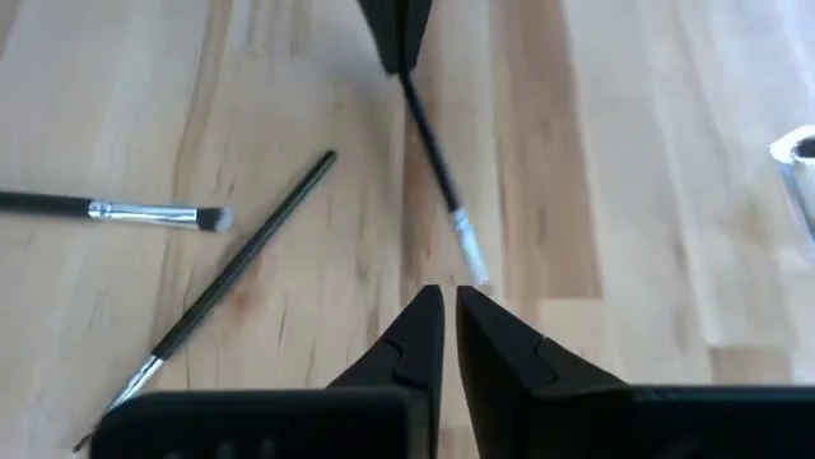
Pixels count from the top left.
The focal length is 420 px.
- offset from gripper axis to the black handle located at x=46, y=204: Left: 15.6 cm; up: 0.8 cm
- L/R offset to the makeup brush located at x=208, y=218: Left: 9.3 cm
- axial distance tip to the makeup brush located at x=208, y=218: 6.1 cm
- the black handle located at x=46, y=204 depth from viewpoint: 16.2 cm
